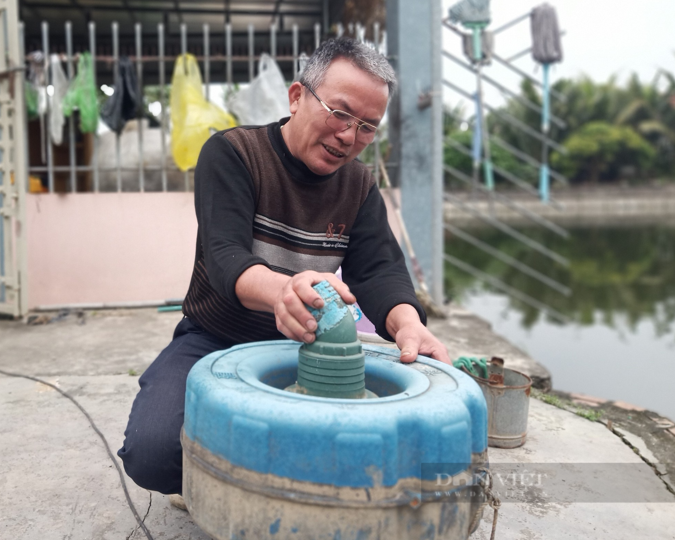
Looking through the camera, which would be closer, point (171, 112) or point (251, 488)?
point (251, 488)

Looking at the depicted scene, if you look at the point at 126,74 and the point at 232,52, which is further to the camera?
the point at 232,52

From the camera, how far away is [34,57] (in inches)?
189

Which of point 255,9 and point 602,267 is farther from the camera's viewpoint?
point 602,267

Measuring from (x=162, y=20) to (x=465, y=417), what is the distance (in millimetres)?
7823

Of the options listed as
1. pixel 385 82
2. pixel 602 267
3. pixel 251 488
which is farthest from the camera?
pixel 602 267

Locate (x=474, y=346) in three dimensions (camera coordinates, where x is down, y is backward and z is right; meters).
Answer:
(0.54, -4.14, 0.97)

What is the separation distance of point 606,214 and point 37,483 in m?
26.0

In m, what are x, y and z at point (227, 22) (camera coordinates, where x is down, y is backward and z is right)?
(-3.24, -7.67, -1.44)

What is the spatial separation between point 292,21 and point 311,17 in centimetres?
32

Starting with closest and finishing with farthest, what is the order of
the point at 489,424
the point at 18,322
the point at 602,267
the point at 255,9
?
1. the point at 489,424
2. the point at 18,322
3. the point at 255,9
4. the point at 602,267

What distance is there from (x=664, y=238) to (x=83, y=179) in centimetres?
1910

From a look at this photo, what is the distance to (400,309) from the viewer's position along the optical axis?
161 cm

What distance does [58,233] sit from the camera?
4911 mm

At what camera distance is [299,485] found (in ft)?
3.30

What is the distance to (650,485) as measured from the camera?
2.24m

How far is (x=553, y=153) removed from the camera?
2567 cm

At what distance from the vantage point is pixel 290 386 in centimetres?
130

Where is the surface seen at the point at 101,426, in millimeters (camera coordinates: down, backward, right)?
(652, -2441, -982)

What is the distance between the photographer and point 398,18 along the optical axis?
4999 millimetres

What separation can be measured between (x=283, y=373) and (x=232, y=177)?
1.82 feet

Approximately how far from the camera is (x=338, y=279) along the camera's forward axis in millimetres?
1206

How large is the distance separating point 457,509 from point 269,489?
0.35 m
